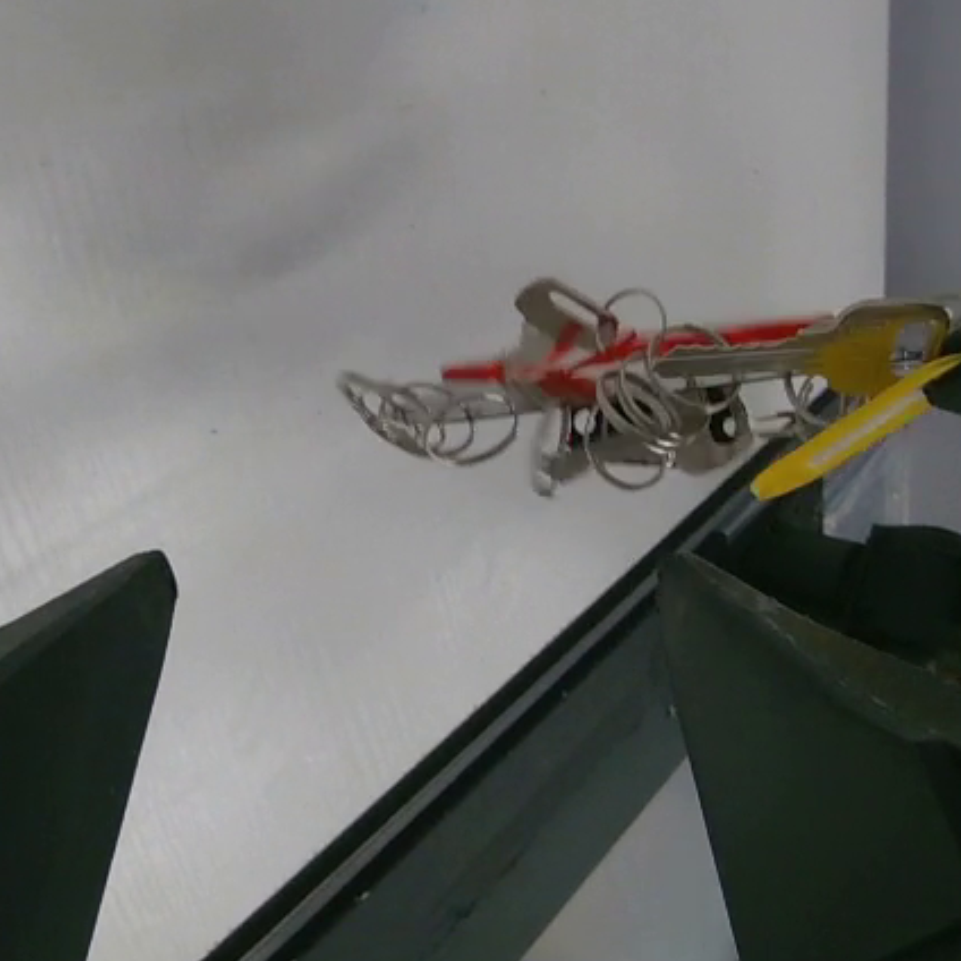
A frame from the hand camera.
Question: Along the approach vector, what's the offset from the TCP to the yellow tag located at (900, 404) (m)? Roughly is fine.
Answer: 0.04 m from the fingertips.

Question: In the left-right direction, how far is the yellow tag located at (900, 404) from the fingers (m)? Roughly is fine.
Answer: Something like 0.10 m right.

